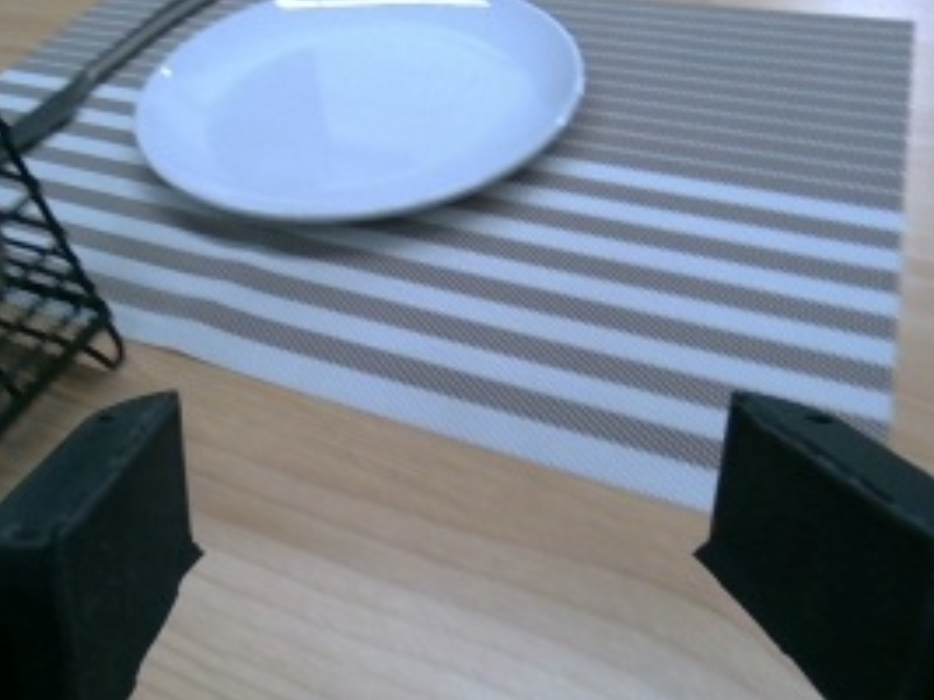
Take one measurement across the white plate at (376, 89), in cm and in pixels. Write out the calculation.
True size ≈ 19.8 cm
Opposite edges: (141, 99), (578, 99)
Size in the image = 578 - 141 = 437 px
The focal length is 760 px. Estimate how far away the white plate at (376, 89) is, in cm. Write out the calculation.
Depth = focal length * true size / size in the image = 760 * 19.8 / 437 = 34.4 cm
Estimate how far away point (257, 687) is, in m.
0.19
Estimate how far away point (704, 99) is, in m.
0.33
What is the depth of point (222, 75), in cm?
37.7
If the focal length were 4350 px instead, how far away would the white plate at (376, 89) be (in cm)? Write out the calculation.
Depth = focal length * true size / size in the image = 4350 * 19.8 / 437 = 197.1 cm
